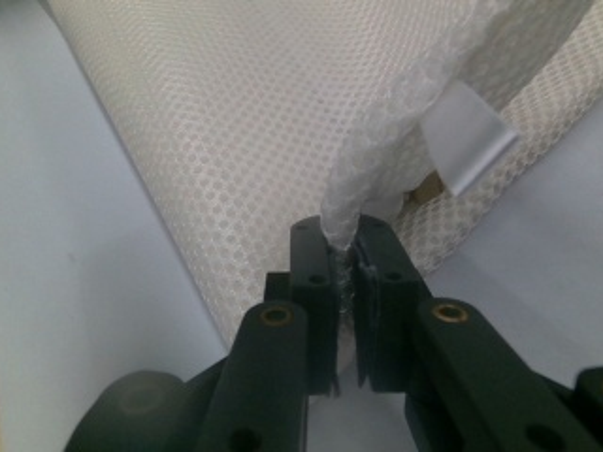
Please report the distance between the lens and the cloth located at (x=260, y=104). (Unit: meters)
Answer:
0.185 m
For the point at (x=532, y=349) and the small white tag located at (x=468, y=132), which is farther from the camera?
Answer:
the point at (x=532, y=349)
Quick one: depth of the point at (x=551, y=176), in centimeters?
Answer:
15.7 cm
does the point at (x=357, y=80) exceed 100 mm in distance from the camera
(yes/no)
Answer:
yes
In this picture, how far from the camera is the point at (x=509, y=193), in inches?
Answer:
6.1 in
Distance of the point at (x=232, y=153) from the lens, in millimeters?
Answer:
167 mm
